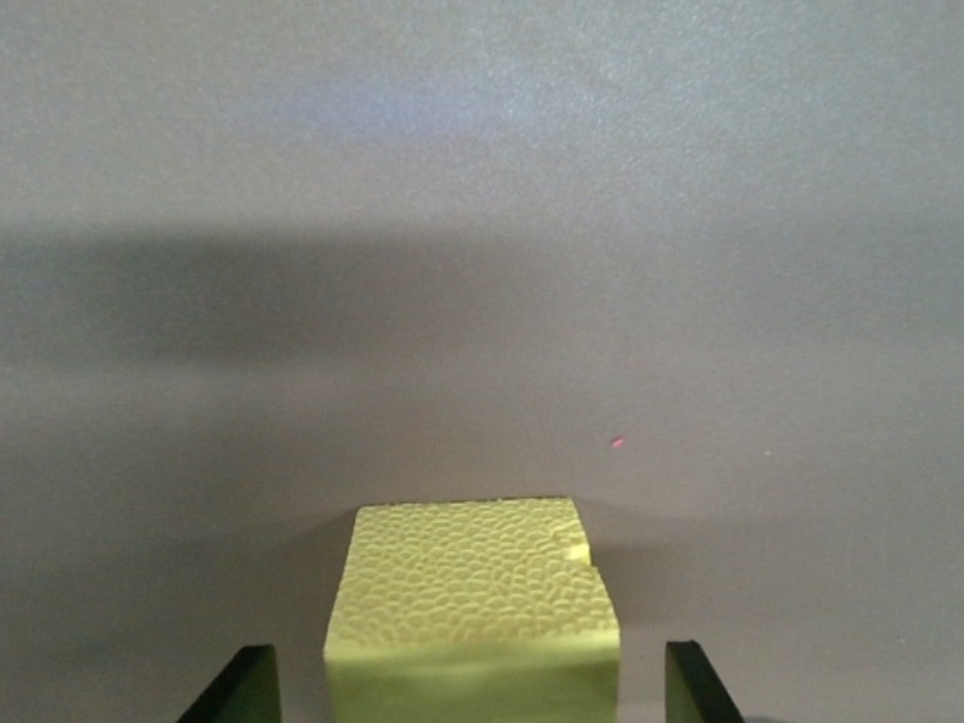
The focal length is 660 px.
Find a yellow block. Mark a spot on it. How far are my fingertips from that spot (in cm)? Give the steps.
Where the fingertips would meet: at (472, 650), depth: about 16.4 cm
Yellow block: at (471, 650), depth: about 12.3 cm
Ahead = object depth - fingertip depth = 12.3 - 16.4 = -4.1 cm
Right of the fingertips: about 0.3 cm
Down from the fingertips: about -1.5 cm
Distance = sqrt(ahead^2 + right^2 + down^2) = sqrt((-4.1)^2 + 0.3^2 + (-1.5)^2) = 4.4 cm
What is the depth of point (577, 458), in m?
0.177
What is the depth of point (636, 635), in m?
0.199
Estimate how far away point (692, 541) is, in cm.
19.0
